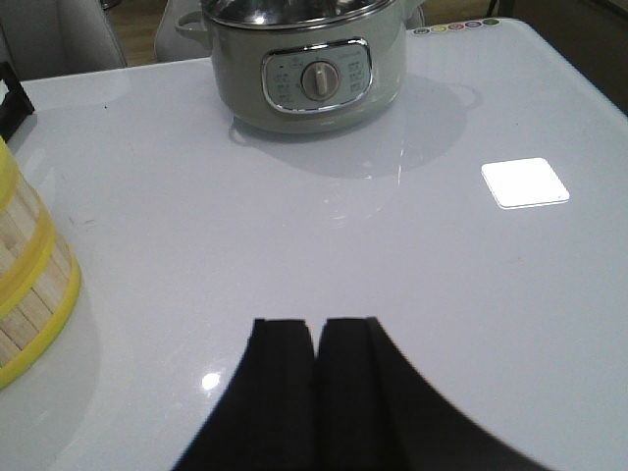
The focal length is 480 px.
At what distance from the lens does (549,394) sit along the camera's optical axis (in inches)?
13.13

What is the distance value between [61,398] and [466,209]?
38.3 centimetres

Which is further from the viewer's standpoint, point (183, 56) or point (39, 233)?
point (183, 56)

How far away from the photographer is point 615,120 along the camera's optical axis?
55.8 cm

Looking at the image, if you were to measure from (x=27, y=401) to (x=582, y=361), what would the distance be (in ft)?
1.348

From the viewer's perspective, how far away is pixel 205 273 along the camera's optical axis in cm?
44.6

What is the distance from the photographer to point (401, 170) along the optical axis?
526 mm

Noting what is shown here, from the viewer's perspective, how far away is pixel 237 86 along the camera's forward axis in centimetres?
55.6

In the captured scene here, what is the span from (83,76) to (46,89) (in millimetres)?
61

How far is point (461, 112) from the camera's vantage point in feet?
1.980

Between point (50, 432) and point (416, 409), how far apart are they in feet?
1.176

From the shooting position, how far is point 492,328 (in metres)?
0.371

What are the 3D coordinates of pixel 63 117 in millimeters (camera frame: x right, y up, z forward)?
(-354, 153, 698)

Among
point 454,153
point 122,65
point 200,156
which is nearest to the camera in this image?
point 454,153

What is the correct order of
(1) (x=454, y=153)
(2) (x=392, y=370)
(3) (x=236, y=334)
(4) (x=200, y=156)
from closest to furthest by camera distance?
(2) (x=392, y=370), (3) (x=236, y=334), (1) (x=454, y=153), (4) (x=200, y=156)

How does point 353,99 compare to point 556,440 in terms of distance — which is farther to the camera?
point 353,99

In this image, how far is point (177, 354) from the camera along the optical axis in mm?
387

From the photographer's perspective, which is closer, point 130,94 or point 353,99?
point 353,99

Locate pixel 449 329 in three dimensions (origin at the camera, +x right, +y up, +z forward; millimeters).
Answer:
(107, -80, 372)

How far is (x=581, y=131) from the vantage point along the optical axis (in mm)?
549

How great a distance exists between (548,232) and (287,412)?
419mm

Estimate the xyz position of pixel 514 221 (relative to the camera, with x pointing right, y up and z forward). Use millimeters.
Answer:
(190, 3, 452)

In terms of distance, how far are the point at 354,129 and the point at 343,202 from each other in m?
0.144
